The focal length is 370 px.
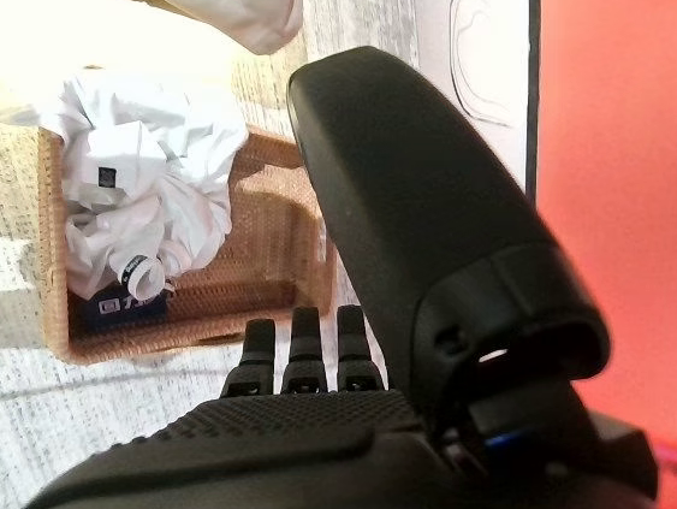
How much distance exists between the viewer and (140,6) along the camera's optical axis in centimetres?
68.1

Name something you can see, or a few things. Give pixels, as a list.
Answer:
- white garment (150, 188)
- wicker basket (266, 235)

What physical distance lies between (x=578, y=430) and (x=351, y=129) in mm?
60

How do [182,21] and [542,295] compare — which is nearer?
[542,295]

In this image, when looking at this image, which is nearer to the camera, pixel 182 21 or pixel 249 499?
pixel 249 499

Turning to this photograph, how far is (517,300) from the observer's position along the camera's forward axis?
0.160 ft

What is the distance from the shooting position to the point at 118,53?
65.9 cm

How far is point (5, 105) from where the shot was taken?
1.816 feet

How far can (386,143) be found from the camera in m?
0.07

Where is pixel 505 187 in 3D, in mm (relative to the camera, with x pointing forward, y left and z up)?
(60, -27, 11)

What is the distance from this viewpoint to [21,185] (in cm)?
56.8

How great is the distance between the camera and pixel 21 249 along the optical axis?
0.57 m

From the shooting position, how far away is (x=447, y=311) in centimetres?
5.0

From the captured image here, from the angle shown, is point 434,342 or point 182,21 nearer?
point 434,342

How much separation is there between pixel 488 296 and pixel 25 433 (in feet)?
2.62

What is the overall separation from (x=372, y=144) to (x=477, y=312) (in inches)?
1.39

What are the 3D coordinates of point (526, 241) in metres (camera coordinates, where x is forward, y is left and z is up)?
(0.054, -0.027, 0.002)

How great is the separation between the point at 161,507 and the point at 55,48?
79.4 centimetres
